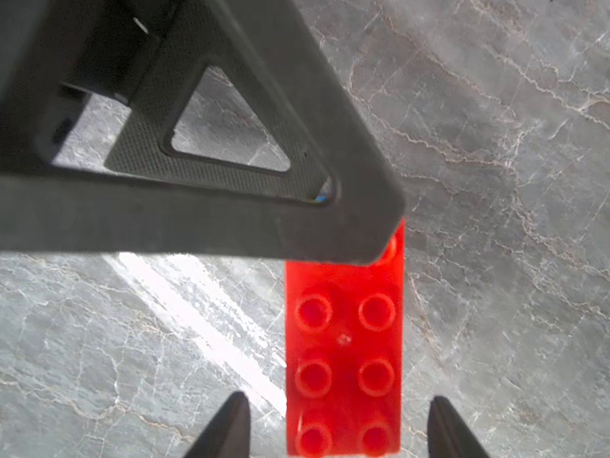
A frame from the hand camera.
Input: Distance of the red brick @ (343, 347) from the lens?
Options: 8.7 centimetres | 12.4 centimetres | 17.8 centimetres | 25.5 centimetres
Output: 8.7 centimetres
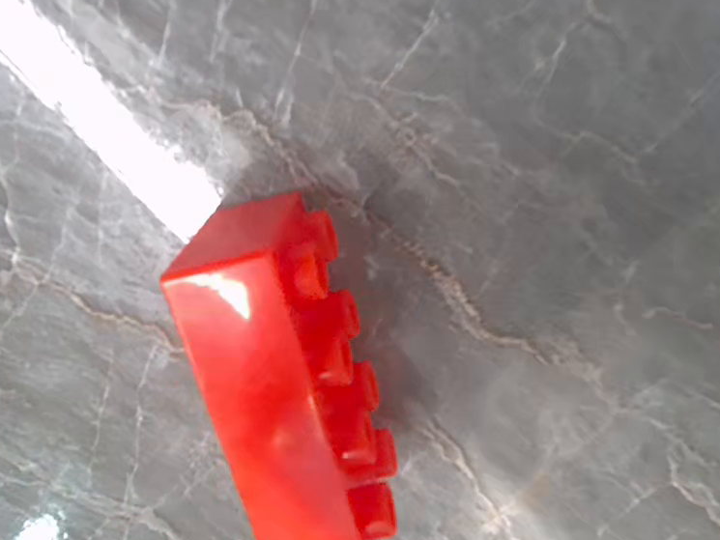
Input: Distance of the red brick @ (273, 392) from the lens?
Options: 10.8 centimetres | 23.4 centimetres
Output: 10.8 centimetres
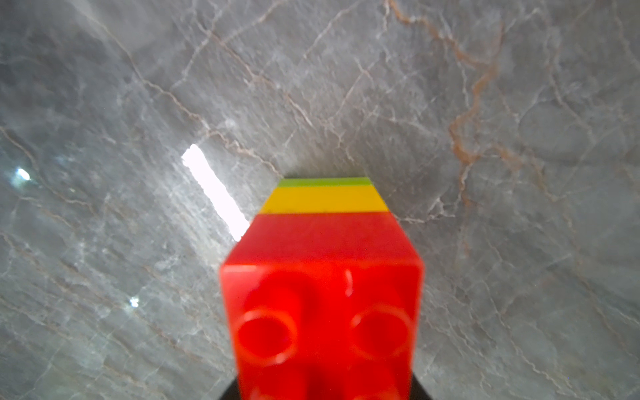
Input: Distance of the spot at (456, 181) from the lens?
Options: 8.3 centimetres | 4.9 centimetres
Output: 8.3 centimetres
